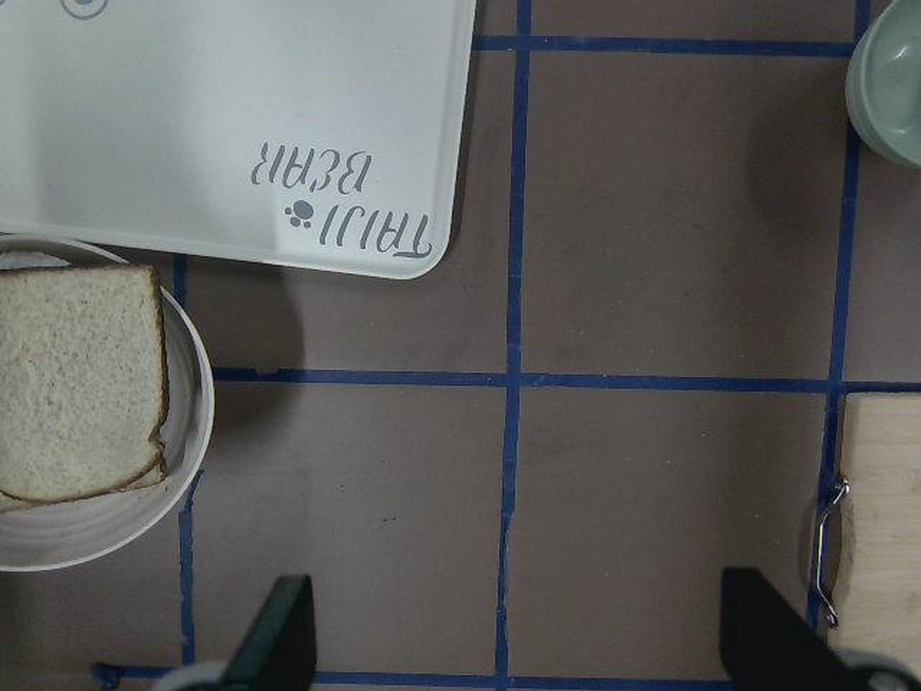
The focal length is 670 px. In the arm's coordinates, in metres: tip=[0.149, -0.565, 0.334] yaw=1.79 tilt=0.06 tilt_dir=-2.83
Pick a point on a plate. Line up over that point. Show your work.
Plate: pixel (55, 536)
Spot straight below the gripper: (484, 400)
Offset right in the image ≈ -0.304 m
Offset up in the image ≈ -0.086 m
Image right, in the arm's axes = (cos(yaw), sin(yaw)) = (cos(1.79), sin(1.79)) = (-0.217, 0.976)
Image up, in the arm's axes = (-sin(yaw), cos(yaw)) = (-0.976, -0.217)
Move = offset right · image right + offset up · image up = -0.304 · (-0.217, 0.976) + (-0.086) · (-0.976, -0.217) = (0.150, -0.278) m
Goal = tip + move = (0.149, -0.565) + (0.150, -0.278) = (0.299, -0.843) m
Length of the move = √(0.150² + (-0.278)²) = 0.316 m
Lined up to begin with (within 0.02 m)? 0.316 ≥ 0.02, so no
